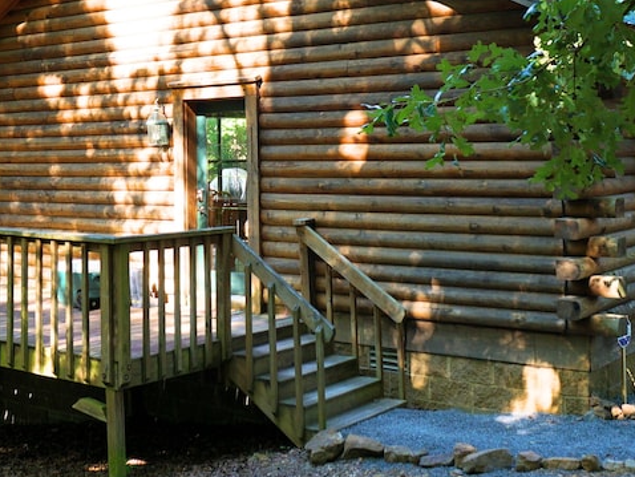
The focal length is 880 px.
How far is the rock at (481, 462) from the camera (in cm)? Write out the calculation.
Opposite edges: (456, 465), (513, 456)
True size ≈ 39.5 cm
Apparent size = √((513 - 456)² + (465 - 456)²) = 58 px
Distance from the camera = focal length × true size / apparent size = 880 × 39.5 / 58 = 599.3 cm
